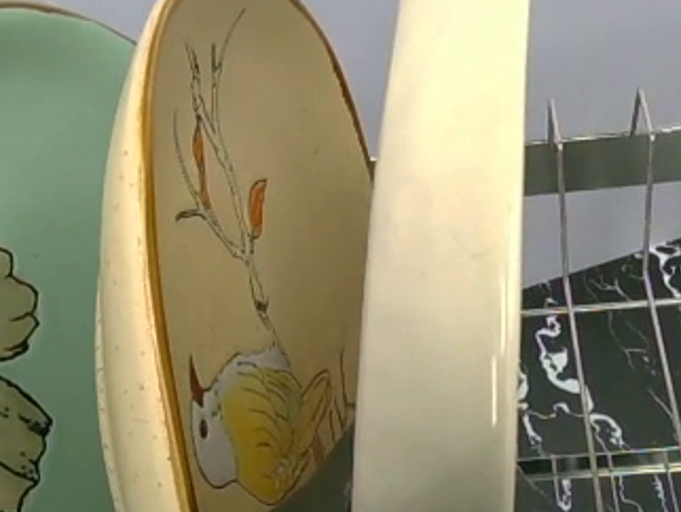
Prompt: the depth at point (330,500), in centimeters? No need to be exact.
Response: about 10 centimeters

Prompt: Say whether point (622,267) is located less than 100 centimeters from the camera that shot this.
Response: yes

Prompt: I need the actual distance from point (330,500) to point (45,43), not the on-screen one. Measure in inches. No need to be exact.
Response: about 6 inches

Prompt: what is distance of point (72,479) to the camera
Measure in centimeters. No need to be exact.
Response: about 19 centimeters

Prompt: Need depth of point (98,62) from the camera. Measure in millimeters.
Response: about 218 millimeters

